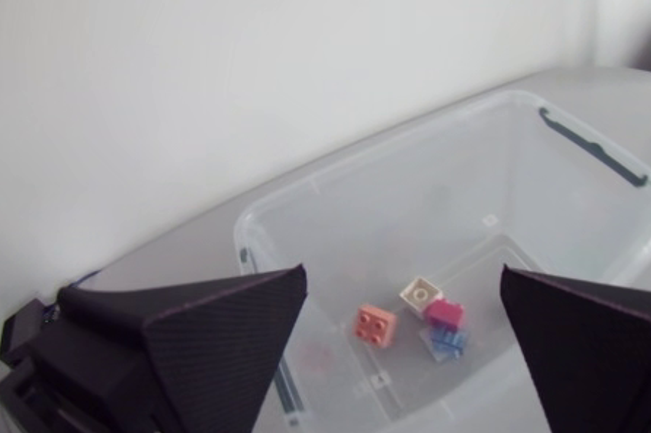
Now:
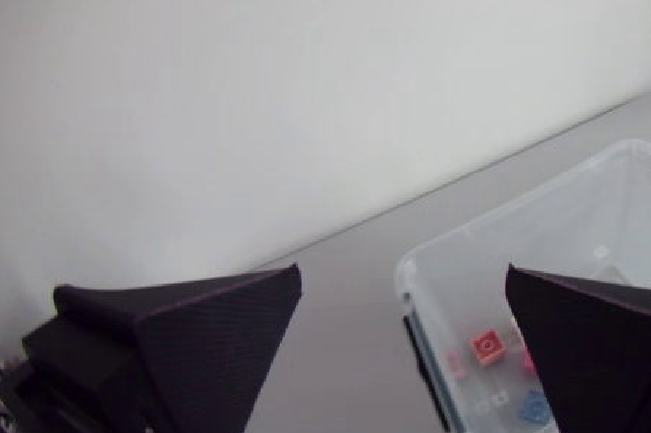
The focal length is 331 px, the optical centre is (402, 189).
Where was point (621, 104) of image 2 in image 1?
[522, 79]
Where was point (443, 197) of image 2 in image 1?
[323, 167]
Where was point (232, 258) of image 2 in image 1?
[118, 237]
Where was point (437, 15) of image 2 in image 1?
out of view
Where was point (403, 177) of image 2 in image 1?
[283, 145]
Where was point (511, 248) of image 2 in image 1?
[372, 206]
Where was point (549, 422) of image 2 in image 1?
[438, 406]
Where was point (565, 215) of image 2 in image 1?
[435, 170]
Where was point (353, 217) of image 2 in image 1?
[233, 190]
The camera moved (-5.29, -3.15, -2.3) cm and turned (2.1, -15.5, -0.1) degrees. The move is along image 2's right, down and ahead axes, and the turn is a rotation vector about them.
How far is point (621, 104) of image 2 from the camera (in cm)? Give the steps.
Match in image 1: (522, 79)
Lens distortion: too large to triangulate
Depth by eye ~ 62.4 cm
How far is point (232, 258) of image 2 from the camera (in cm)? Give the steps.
Match in image 1: (118, 237)
Lens distortion: too large to triangulate
Depth by eye ~ 58.0 cm
